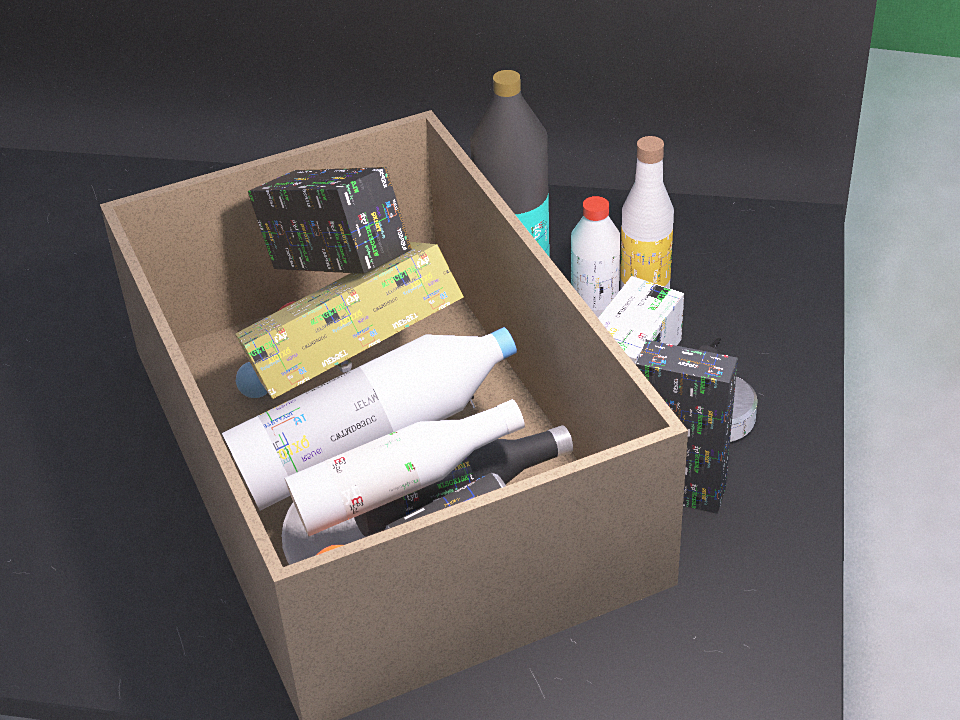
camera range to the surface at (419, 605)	4.6 ft
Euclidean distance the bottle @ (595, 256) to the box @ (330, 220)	1.2 ft
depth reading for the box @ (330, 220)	5.3 ft
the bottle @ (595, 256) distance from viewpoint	5.9 ft
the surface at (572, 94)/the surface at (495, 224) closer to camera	the surface at (495, 224)
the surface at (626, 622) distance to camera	5.0 ft
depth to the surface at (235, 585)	5.2 ft
